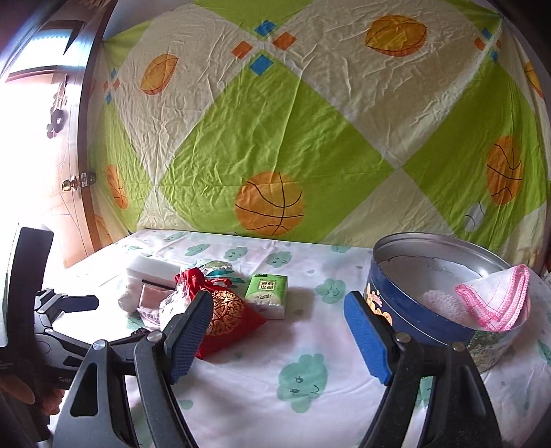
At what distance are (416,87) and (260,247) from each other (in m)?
0.47

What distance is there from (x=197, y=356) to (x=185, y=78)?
0.54 metres

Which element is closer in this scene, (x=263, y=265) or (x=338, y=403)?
(x=338, y=403)

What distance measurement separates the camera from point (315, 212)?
0.42 metres

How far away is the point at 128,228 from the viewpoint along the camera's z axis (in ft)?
2.10

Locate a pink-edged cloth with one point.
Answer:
(496, 300)

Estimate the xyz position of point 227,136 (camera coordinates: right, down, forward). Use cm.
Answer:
(-10.3, -20.4, 38.7)

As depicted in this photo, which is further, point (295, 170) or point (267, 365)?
point (295, 170)

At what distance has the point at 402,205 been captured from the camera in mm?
370

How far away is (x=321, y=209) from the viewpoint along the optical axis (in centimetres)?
41.3

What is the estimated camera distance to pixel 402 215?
378 mm

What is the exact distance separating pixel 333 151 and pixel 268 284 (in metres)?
0.25

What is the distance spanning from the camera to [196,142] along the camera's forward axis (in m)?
0.41

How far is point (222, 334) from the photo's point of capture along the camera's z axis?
195 millimetres

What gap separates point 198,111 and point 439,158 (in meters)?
0.51

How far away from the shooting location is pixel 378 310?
0.684 ft

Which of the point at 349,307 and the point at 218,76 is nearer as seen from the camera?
the point at 349,307

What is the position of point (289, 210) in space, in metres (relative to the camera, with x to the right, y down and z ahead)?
(0.023, -0.055, 0.425)
